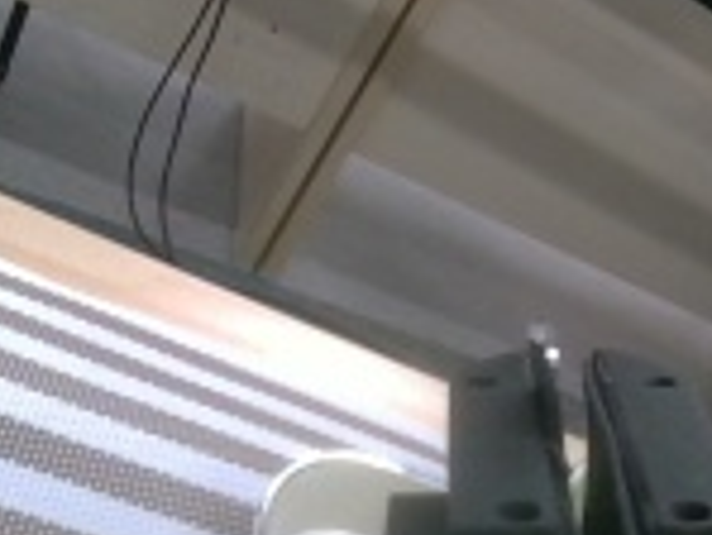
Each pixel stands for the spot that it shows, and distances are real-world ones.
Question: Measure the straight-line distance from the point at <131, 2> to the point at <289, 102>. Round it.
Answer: about 0.2 metres

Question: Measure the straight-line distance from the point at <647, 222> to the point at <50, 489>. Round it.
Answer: about 1.5 metres

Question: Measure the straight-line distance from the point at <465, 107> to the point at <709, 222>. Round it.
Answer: about 0.5 metres

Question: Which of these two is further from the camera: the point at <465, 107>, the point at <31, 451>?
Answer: the point at <465, 107>

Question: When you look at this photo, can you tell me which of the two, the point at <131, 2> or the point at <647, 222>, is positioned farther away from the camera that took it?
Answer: the point at <647, 222>

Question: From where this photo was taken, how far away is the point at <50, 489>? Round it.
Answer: about 0.2 metres

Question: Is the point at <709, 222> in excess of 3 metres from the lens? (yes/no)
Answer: no

